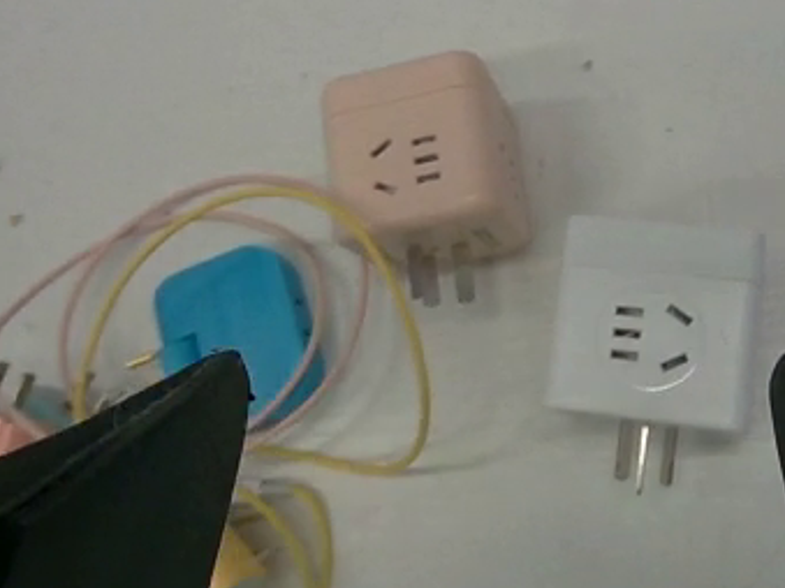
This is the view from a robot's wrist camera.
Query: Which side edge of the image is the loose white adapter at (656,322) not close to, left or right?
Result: left
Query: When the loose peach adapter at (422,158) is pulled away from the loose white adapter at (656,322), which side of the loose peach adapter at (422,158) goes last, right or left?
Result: right
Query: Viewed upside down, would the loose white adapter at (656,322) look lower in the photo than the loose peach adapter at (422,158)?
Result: no
